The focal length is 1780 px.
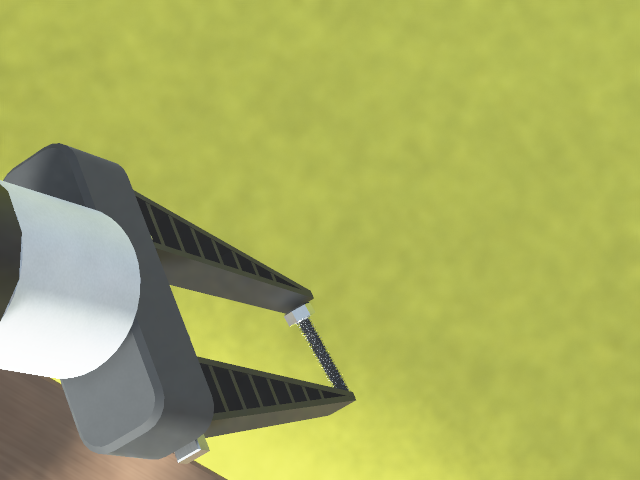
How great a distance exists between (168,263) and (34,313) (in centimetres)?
11.1

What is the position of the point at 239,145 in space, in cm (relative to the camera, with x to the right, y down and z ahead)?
(-8.6, -10.1, 190.3)

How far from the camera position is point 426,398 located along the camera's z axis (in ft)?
6.08

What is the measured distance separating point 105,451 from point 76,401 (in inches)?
0.68

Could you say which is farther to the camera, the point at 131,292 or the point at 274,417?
the point at 274,417

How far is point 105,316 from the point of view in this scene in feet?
1.59

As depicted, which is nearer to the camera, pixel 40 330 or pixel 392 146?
pixel 40 330

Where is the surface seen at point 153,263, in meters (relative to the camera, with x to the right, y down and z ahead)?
(-0.049, 0.007, 0.528)

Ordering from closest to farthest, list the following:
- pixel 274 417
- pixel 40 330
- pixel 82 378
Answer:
pixel 40 330 → pixel 82 378 → pixel 274 417

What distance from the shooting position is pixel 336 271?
1877 mm

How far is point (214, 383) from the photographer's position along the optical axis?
0.54 meters

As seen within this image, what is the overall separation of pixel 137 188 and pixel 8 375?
0.90m

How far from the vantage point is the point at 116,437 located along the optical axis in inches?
19.50

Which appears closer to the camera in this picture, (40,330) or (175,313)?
(40,330)

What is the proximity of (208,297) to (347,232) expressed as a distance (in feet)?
0.53

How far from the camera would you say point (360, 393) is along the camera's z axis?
1856 mm

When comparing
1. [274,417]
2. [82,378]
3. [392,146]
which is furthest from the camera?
[392,146]

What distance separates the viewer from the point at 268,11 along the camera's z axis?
6.314ft

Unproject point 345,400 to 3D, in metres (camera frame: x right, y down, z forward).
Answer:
(0.009, 0.056, 0.620)

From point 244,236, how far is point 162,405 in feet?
4.58

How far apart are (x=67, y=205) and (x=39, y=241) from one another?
0.03 metres

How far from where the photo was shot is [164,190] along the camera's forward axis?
74.72 inches

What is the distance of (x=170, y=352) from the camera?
1.666ft
